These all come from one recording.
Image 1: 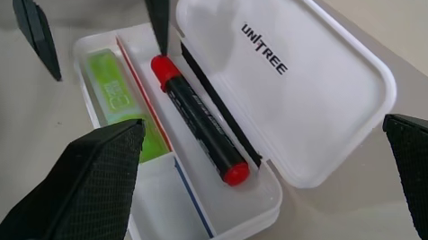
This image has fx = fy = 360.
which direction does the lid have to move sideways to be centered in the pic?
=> left
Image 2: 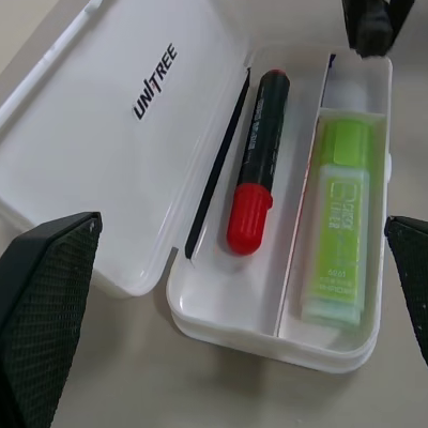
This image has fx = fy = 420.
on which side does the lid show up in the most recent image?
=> left
